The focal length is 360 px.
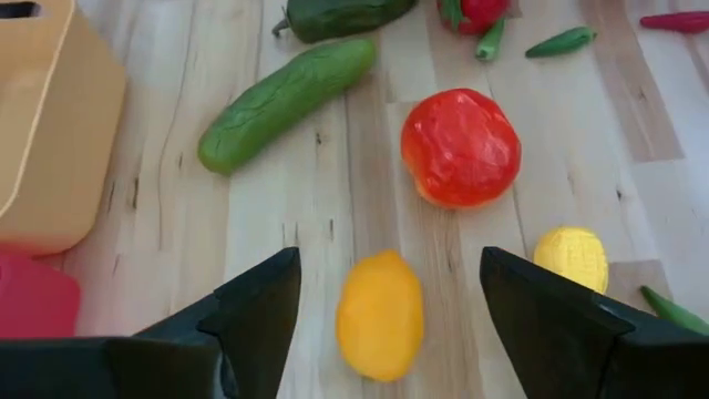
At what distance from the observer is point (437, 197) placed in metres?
0.235

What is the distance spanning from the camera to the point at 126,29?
1.167 ft

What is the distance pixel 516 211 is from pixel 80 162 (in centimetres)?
32.3

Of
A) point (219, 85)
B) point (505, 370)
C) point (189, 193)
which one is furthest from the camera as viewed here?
point (219, 85)

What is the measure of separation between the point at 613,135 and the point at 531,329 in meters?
0.267

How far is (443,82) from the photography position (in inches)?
12.07

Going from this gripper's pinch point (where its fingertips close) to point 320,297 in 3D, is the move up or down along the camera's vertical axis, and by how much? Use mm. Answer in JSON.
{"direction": "down", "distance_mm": 47}

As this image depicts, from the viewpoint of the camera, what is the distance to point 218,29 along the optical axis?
0.346 m

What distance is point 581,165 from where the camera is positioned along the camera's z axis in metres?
0.272

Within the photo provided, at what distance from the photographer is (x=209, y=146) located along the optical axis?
26.6cm

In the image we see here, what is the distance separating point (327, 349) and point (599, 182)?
23.3 cm

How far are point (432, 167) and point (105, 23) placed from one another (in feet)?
1.212

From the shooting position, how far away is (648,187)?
0.262m

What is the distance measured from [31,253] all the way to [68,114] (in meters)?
0.098

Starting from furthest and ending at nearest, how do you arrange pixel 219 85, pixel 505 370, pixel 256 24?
1. pixel 256 24
2. pixel 219 85
3. pixel 505 370

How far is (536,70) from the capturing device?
0.997 ft

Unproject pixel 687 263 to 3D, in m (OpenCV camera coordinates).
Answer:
(0.225, 0.041, 0.242)

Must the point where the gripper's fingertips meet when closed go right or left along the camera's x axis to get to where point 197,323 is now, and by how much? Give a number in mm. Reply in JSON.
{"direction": "left", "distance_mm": 38}

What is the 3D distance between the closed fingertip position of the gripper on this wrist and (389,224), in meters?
0.158

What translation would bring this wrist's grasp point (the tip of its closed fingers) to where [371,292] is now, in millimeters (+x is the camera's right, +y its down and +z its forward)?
(-2, 33, 100)

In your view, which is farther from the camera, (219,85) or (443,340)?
(219,85)

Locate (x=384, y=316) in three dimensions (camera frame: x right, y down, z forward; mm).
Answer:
(15, 63, 201)

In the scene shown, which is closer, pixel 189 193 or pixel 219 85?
pixel 189 193

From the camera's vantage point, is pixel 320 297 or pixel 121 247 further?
pixel 121 247

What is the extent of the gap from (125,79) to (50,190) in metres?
0.136

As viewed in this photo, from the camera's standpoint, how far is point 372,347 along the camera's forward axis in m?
0.196

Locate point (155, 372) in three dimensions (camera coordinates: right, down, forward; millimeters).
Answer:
(-24, 21, 43)
